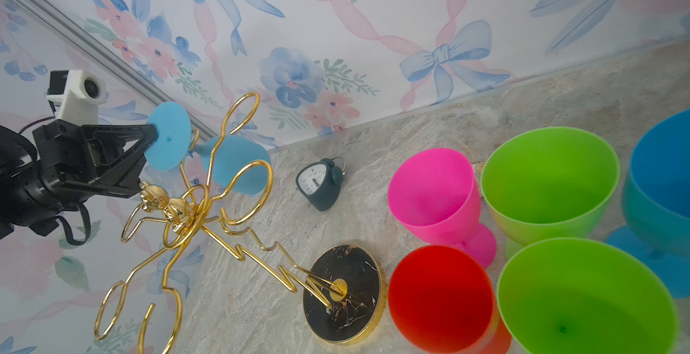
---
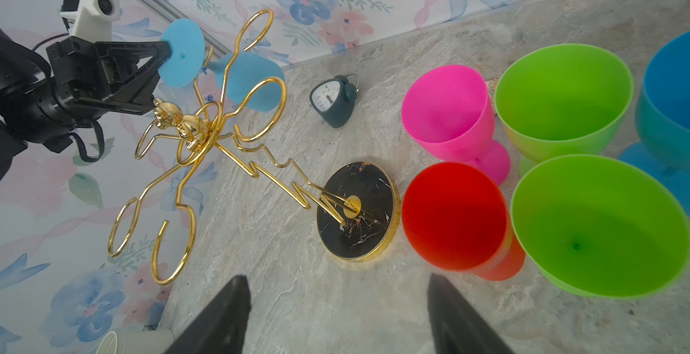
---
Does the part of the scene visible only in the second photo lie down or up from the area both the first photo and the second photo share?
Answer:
down
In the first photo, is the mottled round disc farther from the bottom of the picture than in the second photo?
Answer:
no
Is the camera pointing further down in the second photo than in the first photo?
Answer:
yes
